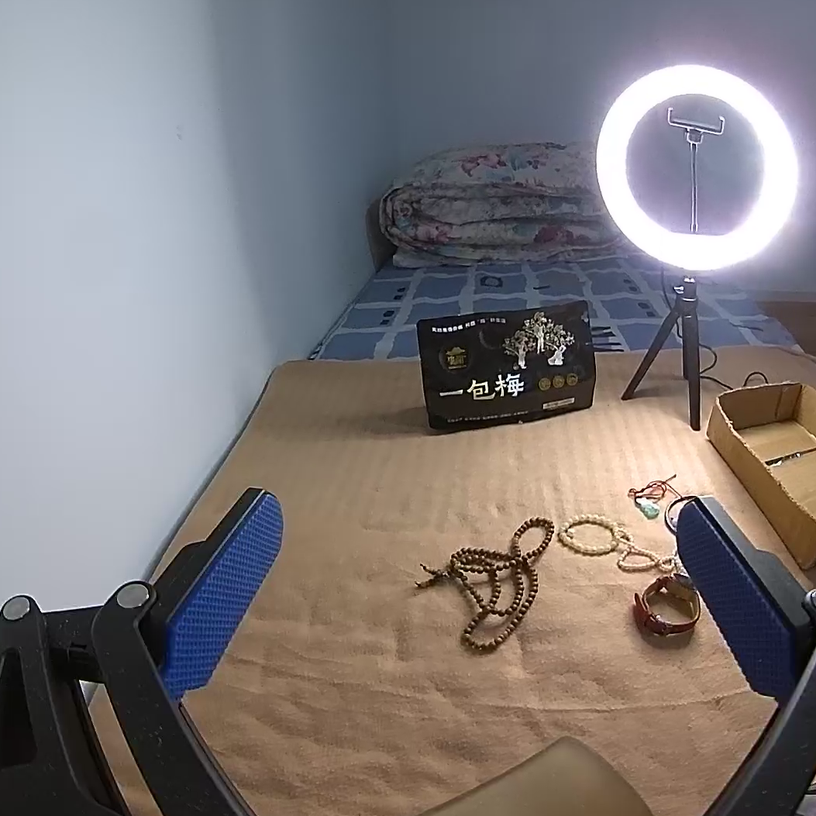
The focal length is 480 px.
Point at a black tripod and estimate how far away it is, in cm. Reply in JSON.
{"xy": [681, 314], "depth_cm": 60.7}
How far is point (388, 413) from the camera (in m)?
0.683
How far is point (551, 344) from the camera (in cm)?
63.8
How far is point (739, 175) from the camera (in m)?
0.495
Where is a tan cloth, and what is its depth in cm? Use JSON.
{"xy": [346, 709], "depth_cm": 30.2}
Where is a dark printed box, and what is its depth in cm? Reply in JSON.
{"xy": [487, 366], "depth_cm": 62.7}
